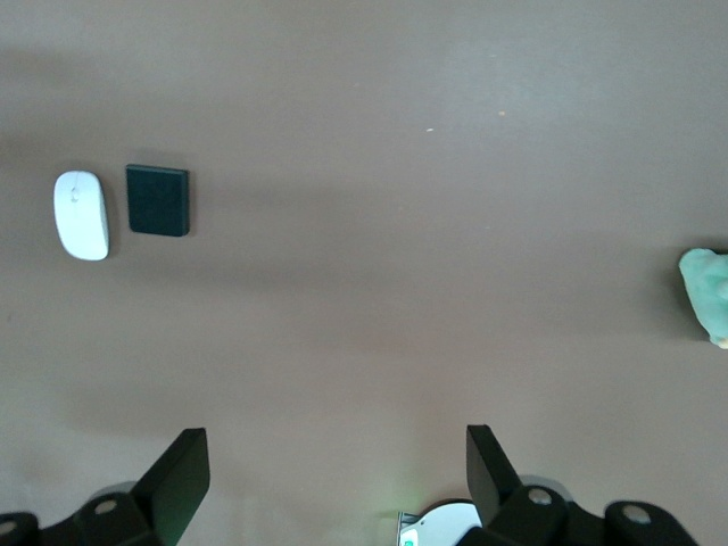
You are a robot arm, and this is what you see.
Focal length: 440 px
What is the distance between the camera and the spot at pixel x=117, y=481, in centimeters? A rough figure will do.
70
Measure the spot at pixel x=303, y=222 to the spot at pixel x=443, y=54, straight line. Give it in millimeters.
252
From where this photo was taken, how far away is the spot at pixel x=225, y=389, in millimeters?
634
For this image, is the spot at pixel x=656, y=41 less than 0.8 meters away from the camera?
yes
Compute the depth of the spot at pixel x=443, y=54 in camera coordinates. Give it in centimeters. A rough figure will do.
49
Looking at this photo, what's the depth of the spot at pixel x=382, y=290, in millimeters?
575
